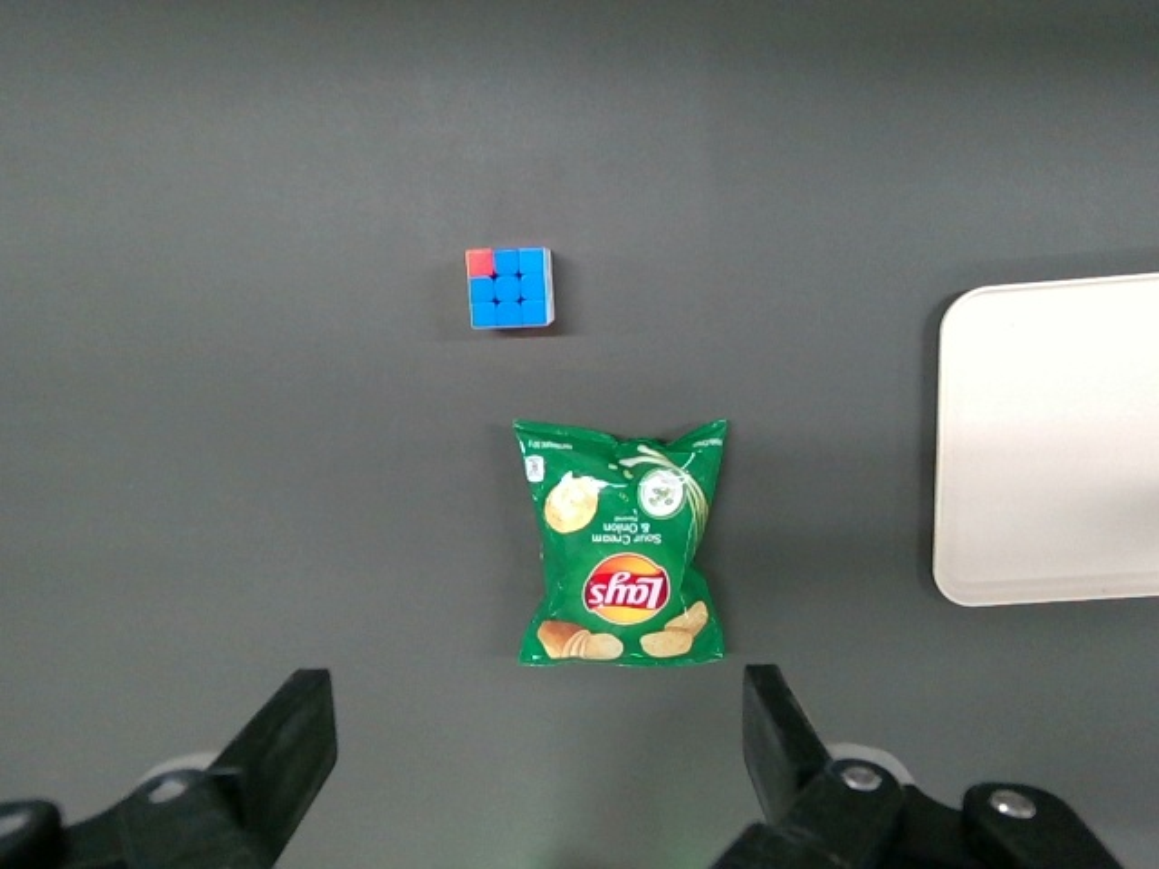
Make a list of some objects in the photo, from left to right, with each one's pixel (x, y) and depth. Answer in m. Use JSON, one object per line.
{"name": "rubik's cube", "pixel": [507, 288], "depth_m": 0.497}
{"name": "green chip bag", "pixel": [623, 522], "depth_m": 0.533}
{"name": "white plastic tray", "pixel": [1047, 469], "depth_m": 0.567}

